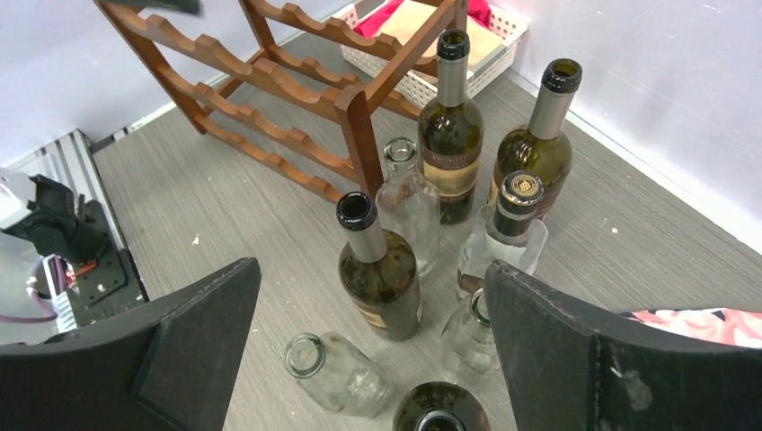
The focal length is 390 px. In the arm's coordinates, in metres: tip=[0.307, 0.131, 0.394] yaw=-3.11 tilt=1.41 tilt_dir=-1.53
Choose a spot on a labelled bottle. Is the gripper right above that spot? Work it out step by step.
Labelled bottle: at (509, 233)
Spot straight below the gripper: (403, 391)
Gap right in the image ~ 0.097 m
Gap up in the image ~ 0.088 m
Image right, in the arm's axes = (cos(yaw), sin(yaw)) = (cos(-3.11), sin(-3.11)) = (-1.000, -0.032)
Image up, in the arm's axes = (-sin(yaw), cos(yaw)) = (0.032, -1.000)
Move = gap right * image right + gap up * image up = 0.097 * (-1.000, -0.032) + 0.088 * (0.032, -1.000) = (-0.094, -0.091) m
Target = tip + move = (0.307, 0.131) + (-0.094, -0.091) = (0.213, 0.040) m
Distance to move = sqrt((-0.094)**2 + (-0.091)**2) = 0.131 m
Lined up (within 0.02 m)? 0.131 >= 0.02, so no
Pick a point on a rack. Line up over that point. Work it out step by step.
Rack: at (348, 102)
Spot straight below the gripper: (403, 391)
Gap right in the image ~ -0.031 m
Gap up in the image ~ 0.210 m
Image right, in the arm's axes = (cos(yaw), sin(yaw)) = (cos(-3.11), sin(-3.11)) = (-1.000, -0.032)
Image up, in the arm's axes = (-sin(yaw), cos(yaw)) = (0.032, -1.000)
Move = gap right * image right + gap up * image up = -0.031 * (-1.000, -0.032) + 0.210 * (0.032, -1.000) = (0.038, -0.209) m
Target = tip + move = (0.307, 0.131) + (0.038, -0.209) = (0.345, -0.078) m
Distance to move = sqrt(0.038**2 + (-0.209)**2) = 0.212 m
Lined up already (within 0.02 m)? 0.212 >= 0.02, so no
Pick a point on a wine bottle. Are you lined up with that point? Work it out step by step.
Wine bottle: at (451, 123)
Spot straight below the gripper: (403, 391)
Gap right in the image ~ 0.068 m
Gap up in the image ~ 0.235 m
Image right, in the arm's axes = (cos(yaw), sin(yaw)) = (cos(-3.11), sin(-3.11)) = (-1.000, -0.032)
Image up, in the arm's axes = (-sin(yaw), cos(yaw)) = (0.032, -1.000)
Move = gap right * image right + gap up * image up = 0.068 * (-1.000, -0.032) + 0.235 * (0.032, -1.000) = (-0.060, -0.237) m
Target = tip + move = (0.307, 0.131) + (-0.060, -0.237) = (0.247, -0.106) m
Distance to move = sqrt((-0.060)**2 + (-0.237)**2) = 0.244 m
Lined up (within 0.02 m)? 0.244 >= 0.02, so no
